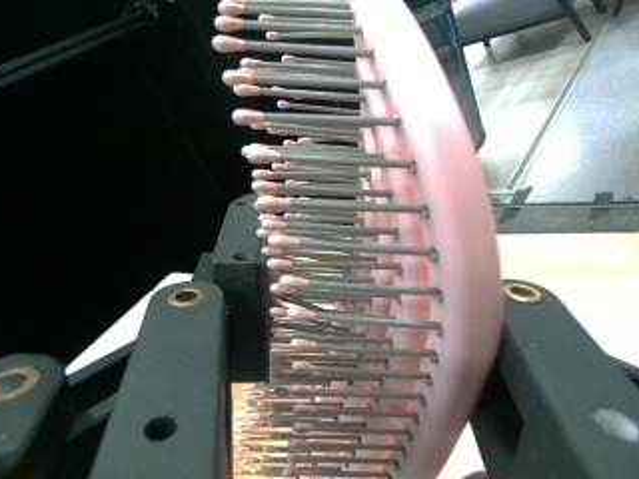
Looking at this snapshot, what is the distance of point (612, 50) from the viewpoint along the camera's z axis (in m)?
2.44

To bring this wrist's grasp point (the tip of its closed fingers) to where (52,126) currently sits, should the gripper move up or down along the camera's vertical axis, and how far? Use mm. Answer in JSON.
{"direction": "up", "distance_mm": 270}

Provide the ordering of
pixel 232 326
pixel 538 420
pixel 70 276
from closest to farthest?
pixel 538 420 → pixel 232 326 → pixel 70 276

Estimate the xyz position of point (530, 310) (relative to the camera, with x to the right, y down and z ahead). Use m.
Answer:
(0.035, 0.012, 0.073)

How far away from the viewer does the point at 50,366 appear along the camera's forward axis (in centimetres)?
5.8

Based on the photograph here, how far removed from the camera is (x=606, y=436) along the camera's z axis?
0.165ft

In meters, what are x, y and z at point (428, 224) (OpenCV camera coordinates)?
(0.016, -0.002, 0.065)

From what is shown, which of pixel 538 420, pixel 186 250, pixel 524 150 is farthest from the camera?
pixel 524 150

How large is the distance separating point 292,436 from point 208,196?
125.0cm

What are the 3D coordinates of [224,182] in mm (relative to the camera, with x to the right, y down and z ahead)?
(-285, -170, 1288)

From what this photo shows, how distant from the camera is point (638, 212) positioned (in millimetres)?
1361

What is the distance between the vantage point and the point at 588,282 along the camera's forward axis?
29.5 cm

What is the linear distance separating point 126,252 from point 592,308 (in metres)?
1.10

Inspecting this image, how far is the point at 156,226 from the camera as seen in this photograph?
118.3 centimetres

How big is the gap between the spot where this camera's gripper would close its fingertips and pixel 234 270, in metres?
0.04

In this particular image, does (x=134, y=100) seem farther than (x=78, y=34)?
Yes

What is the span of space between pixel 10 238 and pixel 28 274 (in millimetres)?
92

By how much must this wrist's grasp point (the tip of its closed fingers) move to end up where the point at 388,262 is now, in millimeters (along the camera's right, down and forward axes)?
(9, -2, -34)

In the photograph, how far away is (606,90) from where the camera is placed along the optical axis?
82.02 inches

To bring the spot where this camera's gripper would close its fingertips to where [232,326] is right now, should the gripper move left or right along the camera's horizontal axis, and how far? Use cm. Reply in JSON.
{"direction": "left", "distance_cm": 2.0}

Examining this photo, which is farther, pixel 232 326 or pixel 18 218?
pixel 18 218

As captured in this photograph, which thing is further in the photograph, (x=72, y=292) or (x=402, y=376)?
(x=72, y=292)

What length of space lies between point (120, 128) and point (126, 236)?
28.0 cm

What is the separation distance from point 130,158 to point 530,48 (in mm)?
2989

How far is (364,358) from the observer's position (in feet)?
0.27

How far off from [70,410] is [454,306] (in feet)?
0.18

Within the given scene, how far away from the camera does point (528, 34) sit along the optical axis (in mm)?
3371
